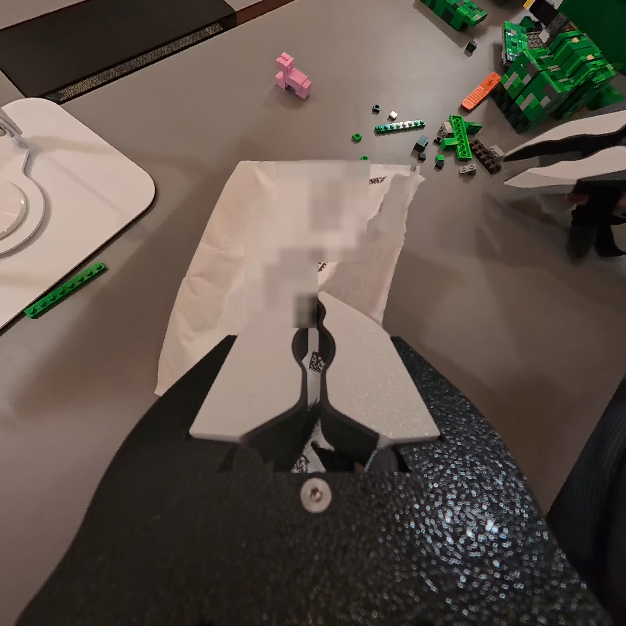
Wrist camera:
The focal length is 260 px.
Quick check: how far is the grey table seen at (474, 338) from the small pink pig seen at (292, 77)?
around 338 millimeters

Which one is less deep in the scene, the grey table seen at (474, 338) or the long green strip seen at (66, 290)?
the long green strip

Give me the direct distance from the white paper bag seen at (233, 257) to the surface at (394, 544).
around 182 millimeters

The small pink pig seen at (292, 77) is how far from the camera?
around 289 millimeters

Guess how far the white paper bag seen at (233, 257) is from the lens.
around 191 millimeters

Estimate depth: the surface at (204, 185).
around 258 millimeters

